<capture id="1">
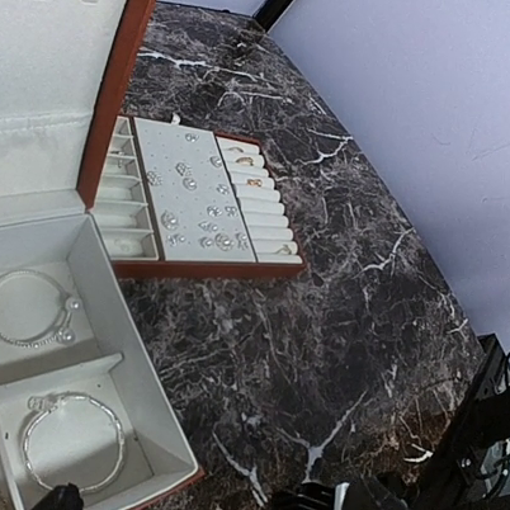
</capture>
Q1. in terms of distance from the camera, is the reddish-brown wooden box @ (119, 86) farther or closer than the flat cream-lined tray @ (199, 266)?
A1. closer

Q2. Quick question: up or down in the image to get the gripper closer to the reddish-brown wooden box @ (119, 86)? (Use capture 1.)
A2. up

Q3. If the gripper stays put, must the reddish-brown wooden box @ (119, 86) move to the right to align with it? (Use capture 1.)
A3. Yes.

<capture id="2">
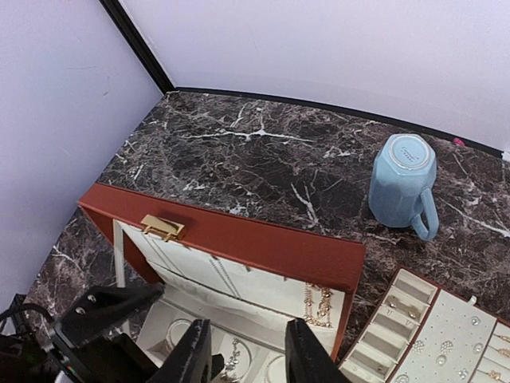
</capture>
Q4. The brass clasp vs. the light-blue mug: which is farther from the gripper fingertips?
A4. light-blue mug

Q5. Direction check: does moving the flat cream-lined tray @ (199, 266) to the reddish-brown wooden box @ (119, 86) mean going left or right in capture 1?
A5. left

